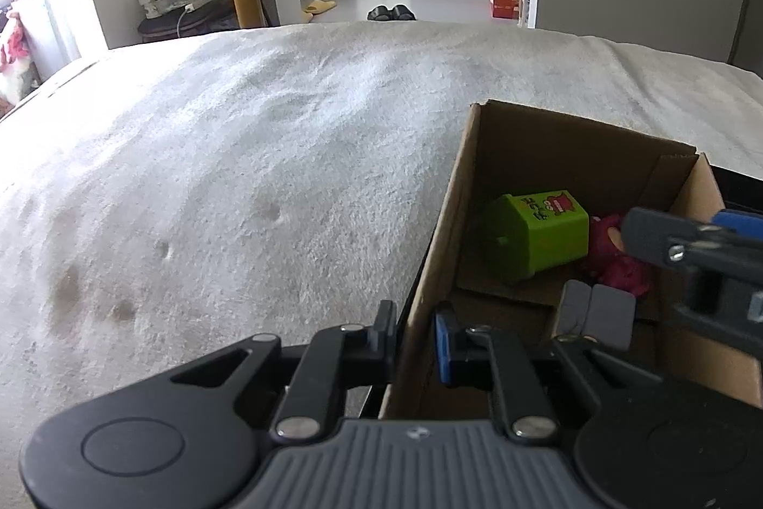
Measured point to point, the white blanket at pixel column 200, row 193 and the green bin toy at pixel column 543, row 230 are 11 inches apart.
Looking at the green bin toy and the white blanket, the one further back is the white blanket.
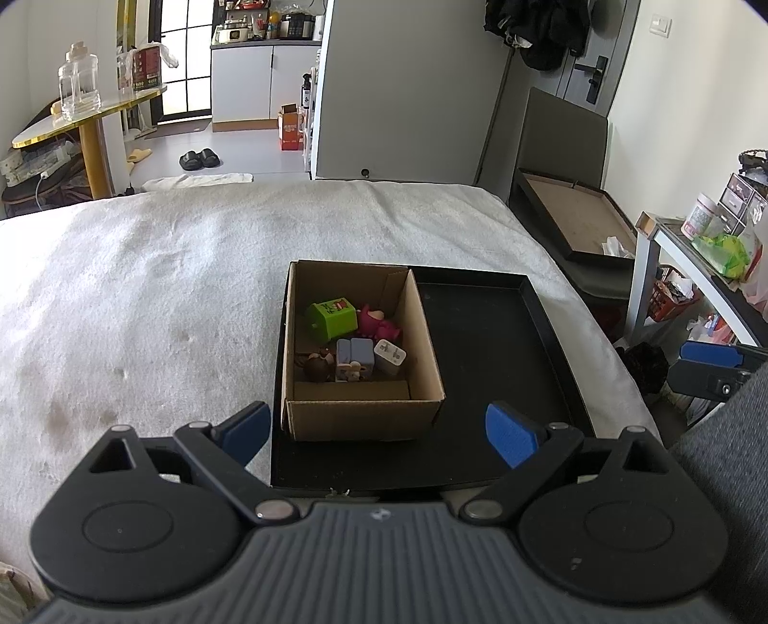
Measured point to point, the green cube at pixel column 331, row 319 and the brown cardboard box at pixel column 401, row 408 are 6 inches apart.
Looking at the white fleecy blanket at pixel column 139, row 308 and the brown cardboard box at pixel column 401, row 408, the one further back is the white fleecy blanket.
